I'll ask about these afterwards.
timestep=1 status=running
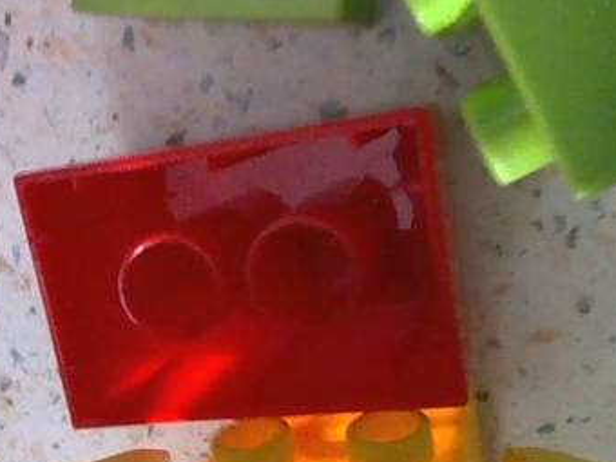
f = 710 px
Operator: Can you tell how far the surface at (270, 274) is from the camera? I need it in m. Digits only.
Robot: 0.079
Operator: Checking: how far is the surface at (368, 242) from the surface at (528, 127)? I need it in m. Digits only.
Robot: 0.021
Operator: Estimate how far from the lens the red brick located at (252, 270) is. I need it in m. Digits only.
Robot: 0.079
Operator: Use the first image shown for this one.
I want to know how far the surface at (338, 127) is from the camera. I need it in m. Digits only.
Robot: 0.073
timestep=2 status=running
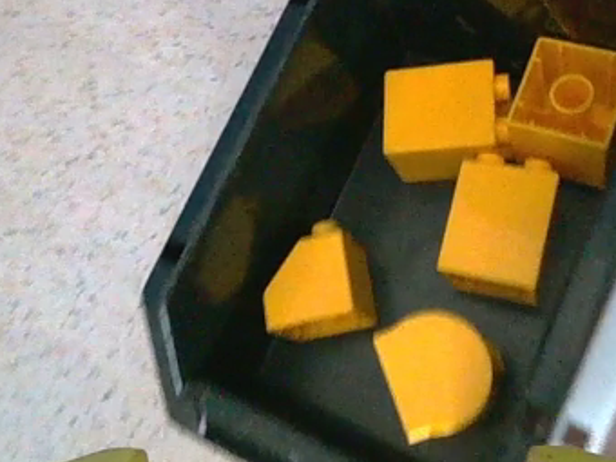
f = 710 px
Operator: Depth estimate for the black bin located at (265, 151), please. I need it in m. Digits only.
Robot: 0.226
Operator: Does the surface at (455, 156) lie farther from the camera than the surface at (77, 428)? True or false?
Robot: false
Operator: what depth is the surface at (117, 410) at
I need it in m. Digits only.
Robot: 0.297
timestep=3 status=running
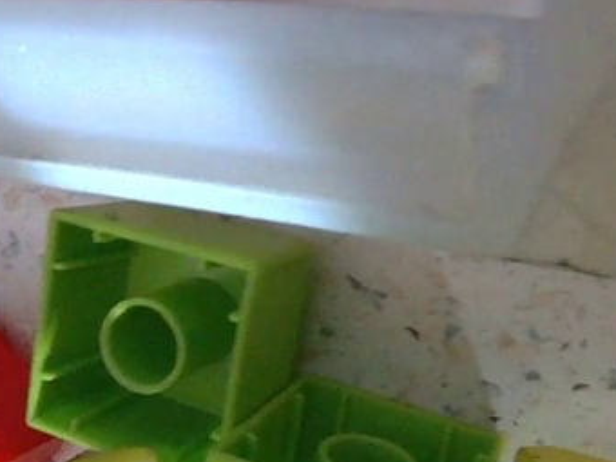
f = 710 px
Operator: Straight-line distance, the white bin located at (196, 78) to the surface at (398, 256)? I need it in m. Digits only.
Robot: 0.048
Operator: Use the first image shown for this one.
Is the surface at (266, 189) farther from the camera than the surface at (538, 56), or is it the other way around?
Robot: surface at (266, 189)
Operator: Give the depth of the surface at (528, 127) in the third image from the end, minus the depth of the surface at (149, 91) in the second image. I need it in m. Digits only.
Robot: -0.277
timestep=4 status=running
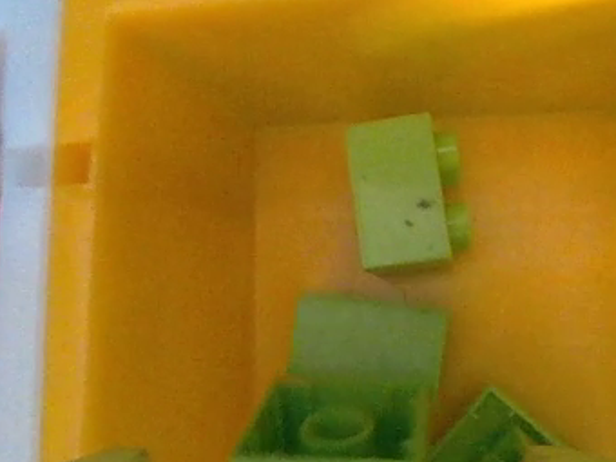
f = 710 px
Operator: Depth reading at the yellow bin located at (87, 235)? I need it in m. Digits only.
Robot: 0.115
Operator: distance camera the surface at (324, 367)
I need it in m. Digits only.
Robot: 0.148
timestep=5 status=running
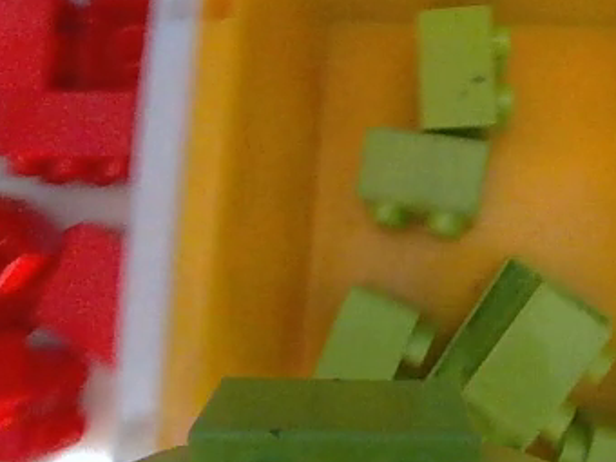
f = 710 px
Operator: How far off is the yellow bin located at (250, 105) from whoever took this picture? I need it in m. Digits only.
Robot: 0.154
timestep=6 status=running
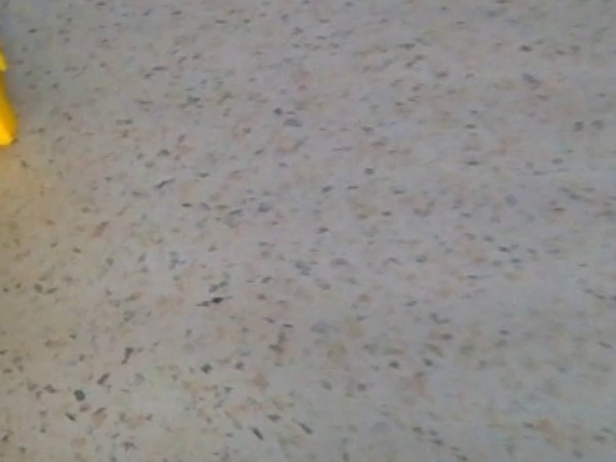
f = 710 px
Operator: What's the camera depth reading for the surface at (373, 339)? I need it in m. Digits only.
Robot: 0.191
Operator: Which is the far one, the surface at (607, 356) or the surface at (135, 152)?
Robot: surface at (135, 152)
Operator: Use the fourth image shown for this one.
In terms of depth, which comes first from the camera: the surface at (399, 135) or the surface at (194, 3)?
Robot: surface at (194, 3)
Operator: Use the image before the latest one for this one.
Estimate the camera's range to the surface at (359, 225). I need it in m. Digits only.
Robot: 0.212
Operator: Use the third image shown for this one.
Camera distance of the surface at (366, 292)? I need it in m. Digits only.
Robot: 0.107
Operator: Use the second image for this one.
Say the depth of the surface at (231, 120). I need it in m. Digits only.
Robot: 0.219
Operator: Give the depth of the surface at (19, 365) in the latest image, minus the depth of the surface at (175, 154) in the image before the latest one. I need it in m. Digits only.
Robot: 0.043
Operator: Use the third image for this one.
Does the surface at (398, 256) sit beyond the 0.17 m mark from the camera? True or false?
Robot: false
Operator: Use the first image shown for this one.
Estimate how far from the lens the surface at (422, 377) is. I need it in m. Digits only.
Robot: 0.075
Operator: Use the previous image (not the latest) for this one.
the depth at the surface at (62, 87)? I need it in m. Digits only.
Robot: 0.211
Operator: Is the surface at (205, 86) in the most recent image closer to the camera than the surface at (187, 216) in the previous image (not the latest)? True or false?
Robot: false
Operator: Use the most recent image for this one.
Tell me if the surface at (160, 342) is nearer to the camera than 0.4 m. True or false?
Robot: true
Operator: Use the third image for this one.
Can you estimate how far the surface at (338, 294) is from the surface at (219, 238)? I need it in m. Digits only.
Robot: 0.022
